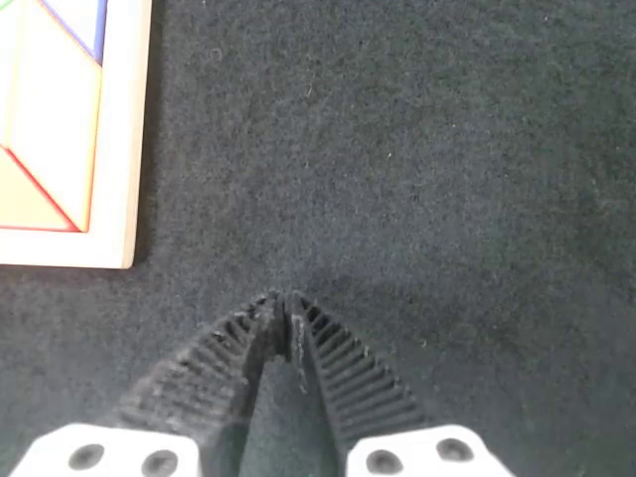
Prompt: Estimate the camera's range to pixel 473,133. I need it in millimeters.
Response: 138 millimeters.

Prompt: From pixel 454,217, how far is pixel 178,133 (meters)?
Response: 0.089 meters.

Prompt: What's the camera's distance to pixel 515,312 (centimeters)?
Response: 13.9 centimeters.

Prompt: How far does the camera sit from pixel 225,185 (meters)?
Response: 0.140 meters.

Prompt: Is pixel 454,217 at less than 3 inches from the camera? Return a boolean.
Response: False

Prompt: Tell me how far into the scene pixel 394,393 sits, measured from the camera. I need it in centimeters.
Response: 8.9 centimeters.

